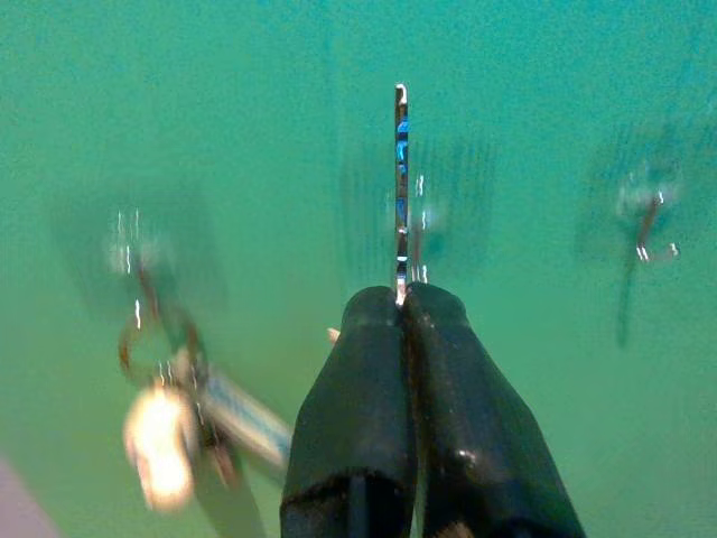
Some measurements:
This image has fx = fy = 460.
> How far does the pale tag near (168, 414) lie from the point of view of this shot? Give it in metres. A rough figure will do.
About 0.17 metres.
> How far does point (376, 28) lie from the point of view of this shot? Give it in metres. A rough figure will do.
About 0.13 metres.
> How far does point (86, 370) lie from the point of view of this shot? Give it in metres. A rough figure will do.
About 0.19 metres.
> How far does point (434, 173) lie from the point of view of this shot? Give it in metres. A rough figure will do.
About 0.16 metres.
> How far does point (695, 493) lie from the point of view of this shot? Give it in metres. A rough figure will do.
About 0.31 metres.
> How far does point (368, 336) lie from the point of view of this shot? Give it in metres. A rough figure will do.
About 0.07 metres.
